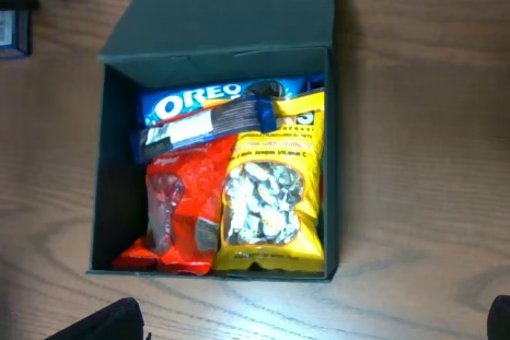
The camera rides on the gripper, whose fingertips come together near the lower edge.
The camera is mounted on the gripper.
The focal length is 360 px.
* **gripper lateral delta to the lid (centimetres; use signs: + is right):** -13
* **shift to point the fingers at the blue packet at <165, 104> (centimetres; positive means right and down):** (-14, -1)
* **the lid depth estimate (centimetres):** 30
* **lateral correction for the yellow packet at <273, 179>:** left
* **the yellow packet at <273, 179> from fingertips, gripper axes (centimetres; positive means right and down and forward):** (-3, 4, 20)
